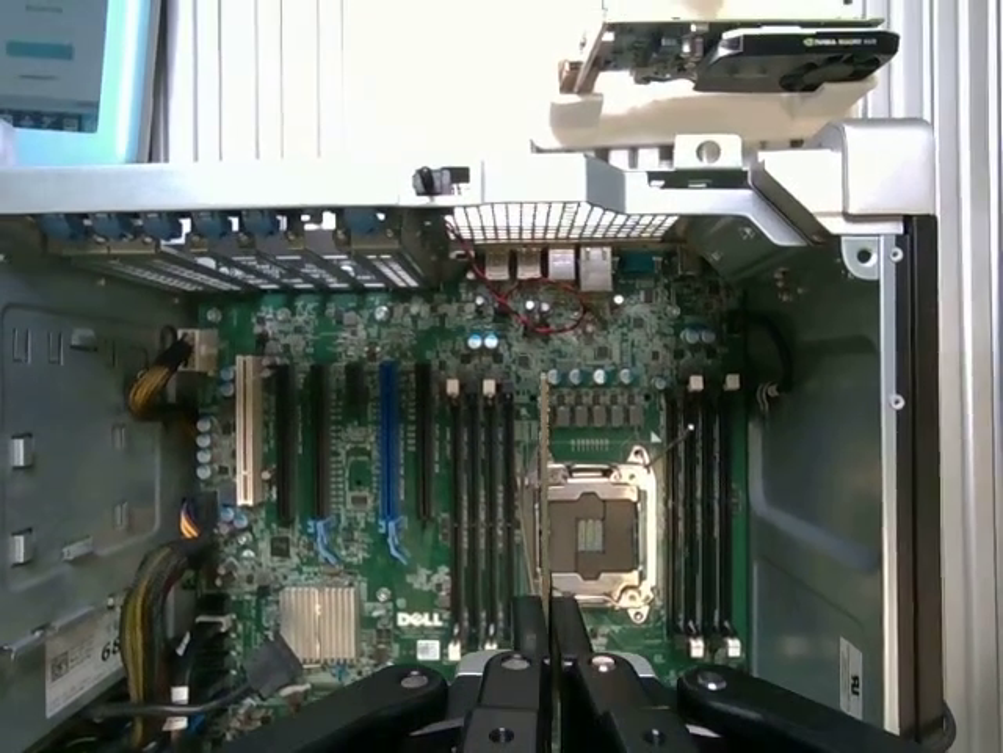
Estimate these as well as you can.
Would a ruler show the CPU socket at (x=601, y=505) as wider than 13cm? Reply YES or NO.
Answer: NO.
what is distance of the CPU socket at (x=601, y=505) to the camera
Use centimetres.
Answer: About 35.8cm.
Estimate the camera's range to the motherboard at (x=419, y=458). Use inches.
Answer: 14.2in from the camera.
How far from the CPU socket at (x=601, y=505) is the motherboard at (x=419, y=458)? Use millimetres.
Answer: Roughly 109mm.
